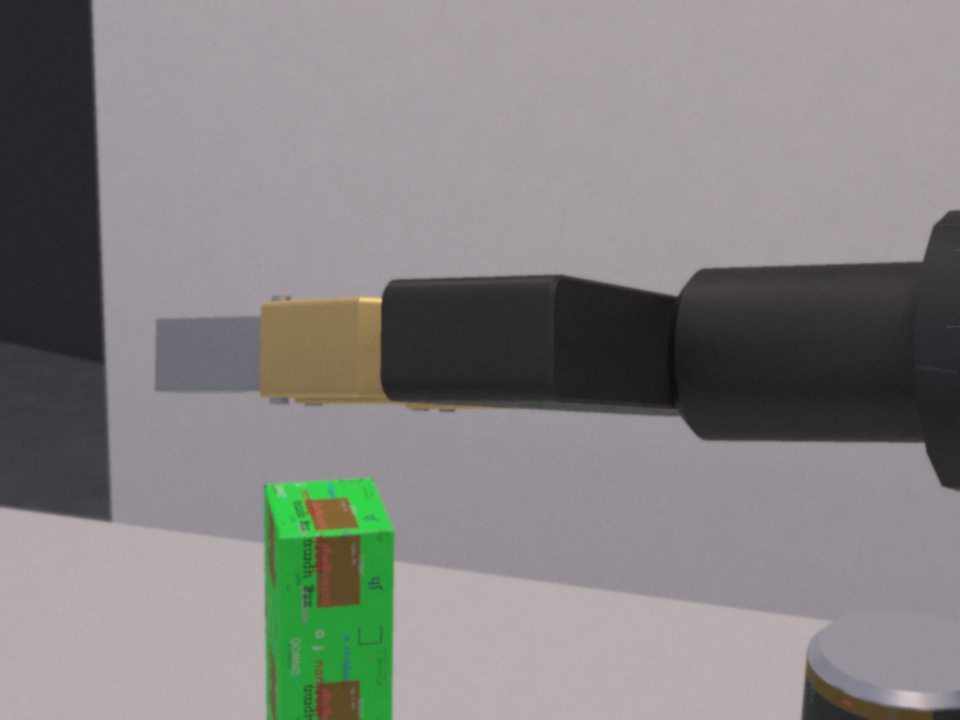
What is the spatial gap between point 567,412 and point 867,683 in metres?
0.49

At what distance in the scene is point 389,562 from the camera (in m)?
0.73

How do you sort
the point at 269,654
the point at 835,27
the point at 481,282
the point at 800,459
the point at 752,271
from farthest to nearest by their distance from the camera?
the point at 800,459, the point at 835,27, the point at 269,654, the point at 752,271, the point at 481,282

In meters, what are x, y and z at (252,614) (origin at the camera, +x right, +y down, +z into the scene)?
(-0.112, 0.126, 1.053)

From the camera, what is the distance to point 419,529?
1.30 metres

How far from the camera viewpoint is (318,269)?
1.26 metres

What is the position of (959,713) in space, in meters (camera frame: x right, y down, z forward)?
(0.173, 0.127, 0.766)

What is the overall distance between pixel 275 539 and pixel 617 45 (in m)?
0.51

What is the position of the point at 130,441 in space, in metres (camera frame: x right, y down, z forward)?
(-0.218, 0.051, 1.330)

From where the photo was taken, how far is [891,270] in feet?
1.53

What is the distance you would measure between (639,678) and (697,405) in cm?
53.9

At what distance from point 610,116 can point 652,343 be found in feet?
2.36

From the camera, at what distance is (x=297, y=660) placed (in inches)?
29.14

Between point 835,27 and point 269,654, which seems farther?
point 835,27

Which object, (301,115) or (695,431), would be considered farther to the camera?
(301,115)

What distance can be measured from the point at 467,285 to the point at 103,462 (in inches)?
128.63

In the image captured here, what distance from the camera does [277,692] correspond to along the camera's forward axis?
75.4cm

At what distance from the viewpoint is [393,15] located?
1195 millimetres

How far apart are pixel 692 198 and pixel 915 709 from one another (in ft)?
1.56

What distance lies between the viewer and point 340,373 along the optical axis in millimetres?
481

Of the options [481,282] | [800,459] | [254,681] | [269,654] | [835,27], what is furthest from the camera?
[800,459]

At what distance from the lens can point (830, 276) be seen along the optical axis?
47.1cm

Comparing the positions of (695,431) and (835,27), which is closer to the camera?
(695,431)
